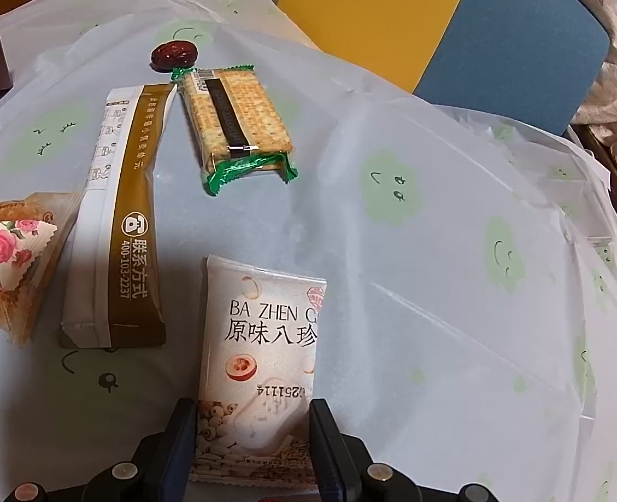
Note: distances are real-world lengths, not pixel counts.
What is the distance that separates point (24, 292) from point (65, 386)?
40 mm

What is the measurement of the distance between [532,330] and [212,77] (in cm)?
26.7

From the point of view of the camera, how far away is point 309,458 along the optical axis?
0.10 m

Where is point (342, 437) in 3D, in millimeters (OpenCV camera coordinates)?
(12, 54, 89)

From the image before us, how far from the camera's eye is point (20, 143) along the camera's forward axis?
0.473 ft

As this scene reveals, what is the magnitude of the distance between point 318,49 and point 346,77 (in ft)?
1.77

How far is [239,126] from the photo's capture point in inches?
6.74

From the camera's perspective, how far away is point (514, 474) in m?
0.13

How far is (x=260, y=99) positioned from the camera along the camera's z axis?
191 mm

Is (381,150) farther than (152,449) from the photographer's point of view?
Yes

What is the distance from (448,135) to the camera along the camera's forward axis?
0.28 m

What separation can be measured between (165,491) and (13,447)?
0.08 m

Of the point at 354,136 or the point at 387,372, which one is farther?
the point at 354,136

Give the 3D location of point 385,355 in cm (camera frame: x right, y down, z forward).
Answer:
(3.6, 4.6, 14.5)

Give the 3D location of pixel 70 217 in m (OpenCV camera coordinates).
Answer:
(-0.102, -0.020, 0.121)

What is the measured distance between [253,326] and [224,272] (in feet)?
0.08

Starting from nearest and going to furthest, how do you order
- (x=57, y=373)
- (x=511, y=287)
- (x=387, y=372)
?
(x=57, y=373) → (x=387, y=372) → (x=511, y=287)

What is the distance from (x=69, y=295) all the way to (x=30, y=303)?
0.02 meters

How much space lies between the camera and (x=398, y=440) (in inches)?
4.94

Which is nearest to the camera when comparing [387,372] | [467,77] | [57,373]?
[57,373]

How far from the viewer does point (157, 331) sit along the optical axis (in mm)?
115

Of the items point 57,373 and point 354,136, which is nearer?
point 57,373

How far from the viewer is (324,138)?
0.695 feet
